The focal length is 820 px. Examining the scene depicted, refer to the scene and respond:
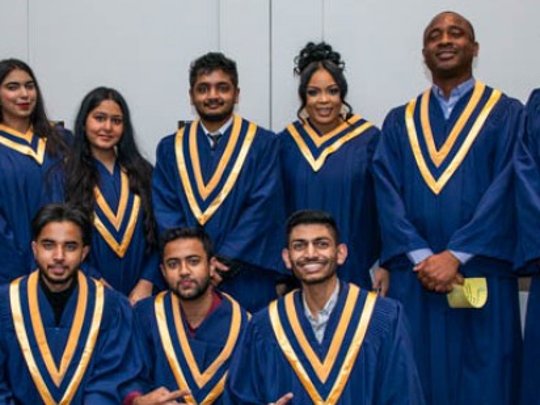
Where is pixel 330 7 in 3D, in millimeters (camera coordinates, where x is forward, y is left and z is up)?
(4843, -348, 1133)

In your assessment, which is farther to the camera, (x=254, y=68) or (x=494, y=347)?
(x=254, y=68)

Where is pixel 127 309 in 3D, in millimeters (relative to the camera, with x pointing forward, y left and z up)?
(3271, 578, -437)

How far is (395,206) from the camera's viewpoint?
138 inches

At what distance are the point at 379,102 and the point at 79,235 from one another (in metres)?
2.33

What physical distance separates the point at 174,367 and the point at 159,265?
2.21 ft

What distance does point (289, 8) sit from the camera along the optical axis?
4.83m

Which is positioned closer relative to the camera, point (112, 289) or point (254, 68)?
point (112, 289)

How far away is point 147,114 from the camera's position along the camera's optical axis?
4996 mm

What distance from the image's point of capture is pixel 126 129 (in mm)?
3896

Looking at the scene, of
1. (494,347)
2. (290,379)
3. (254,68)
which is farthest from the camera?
(254,68)

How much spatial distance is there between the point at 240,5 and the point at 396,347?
2695 millimetres

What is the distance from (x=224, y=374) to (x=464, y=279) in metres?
1.04

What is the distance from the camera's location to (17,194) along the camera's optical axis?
3.68m

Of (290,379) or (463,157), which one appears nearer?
(290,379)

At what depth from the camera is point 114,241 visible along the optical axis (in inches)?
147

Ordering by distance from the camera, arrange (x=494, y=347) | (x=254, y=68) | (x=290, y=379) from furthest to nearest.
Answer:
1. (x=254, y=68)
2. (x=494, y=347)
3. (x=290, y=379)

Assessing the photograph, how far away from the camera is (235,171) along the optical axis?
12.4 ft

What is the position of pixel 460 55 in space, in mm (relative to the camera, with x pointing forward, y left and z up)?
(3509, -788, 609)

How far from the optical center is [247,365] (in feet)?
9.50

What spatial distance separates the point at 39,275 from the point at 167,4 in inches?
92.0

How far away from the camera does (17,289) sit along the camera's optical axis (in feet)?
10.3

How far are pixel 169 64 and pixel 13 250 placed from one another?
1809mm
